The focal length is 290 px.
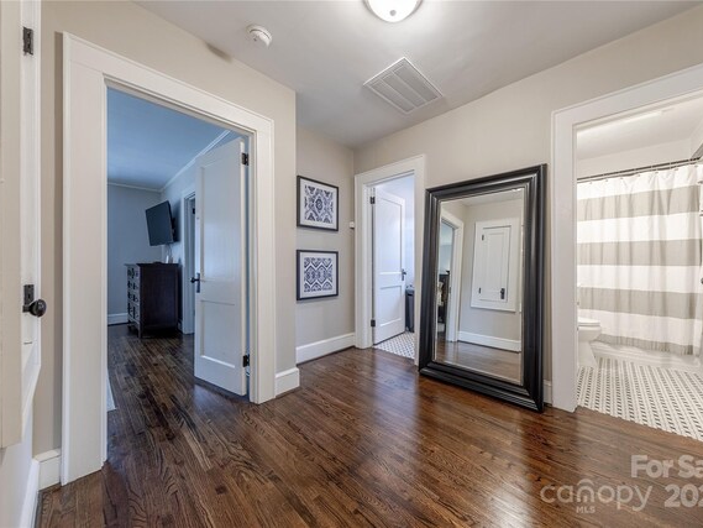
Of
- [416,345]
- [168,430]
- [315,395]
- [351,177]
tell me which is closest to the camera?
[168,430]

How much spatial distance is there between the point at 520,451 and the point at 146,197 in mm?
6829

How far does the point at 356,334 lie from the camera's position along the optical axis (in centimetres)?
357

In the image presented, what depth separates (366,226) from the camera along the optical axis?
11.5ft

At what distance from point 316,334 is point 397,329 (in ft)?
4.41

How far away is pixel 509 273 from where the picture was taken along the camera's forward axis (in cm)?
236

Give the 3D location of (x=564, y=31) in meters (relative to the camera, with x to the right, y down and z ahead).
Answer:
(1.34, -1.46, 1.76)

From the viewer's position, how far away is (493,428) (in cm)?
180

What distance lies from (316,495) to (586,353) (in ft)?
9.49

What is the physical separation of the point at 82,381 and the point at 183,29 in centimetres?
208

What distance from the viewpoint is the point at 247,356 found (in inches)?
90.4

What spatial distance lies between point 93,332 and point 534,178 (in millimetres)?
2928

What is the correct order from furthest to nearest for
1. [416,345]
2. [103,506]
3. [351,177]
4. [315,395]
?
[351,177] → [416,345] → [315,395] → [103,506]

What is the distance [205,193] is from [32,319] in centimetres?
162

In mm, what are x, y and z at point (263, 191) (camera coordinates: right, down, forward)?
(-665, -559, 2250)

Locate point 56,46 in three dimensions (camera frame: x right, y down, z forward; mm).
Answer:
(-1404, -1038, 1444)

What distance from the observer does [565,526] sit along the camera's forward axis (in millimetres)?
1125

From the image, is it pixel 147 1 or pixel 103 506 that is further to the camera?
pixel 147 1

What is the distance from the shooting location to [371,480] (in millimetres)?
1401

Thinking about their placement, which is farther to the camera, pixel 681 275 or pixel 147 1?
pixel 681 275

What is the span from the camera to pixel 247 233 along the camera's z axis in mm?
2297

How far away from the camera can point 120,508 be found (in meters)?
1.29

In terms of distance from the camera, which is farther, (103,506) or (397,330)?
(397,330)
